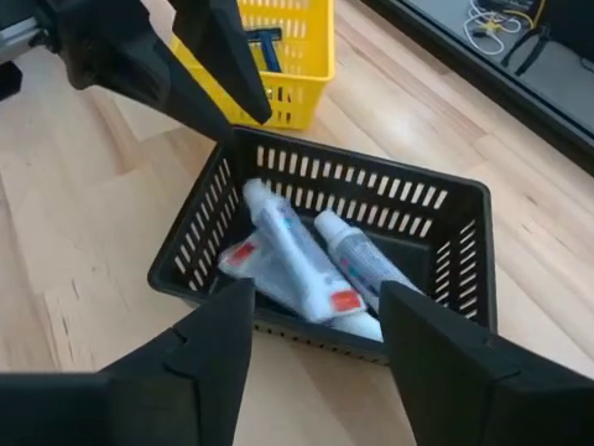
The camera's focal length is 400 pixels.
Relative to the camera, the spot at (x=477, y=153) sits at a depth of 32 centimeters.
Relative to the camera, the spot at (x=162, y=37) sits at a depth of 38 centimeters.
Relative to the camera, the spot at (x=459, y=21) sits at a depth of 209 centimeters.
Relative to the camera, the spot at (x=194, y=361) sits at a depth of 6 centimeters.
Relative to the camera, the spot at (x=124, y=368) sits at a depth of 6 centimeters.
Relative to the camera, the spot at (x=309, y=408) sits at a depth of 20 centimeters.
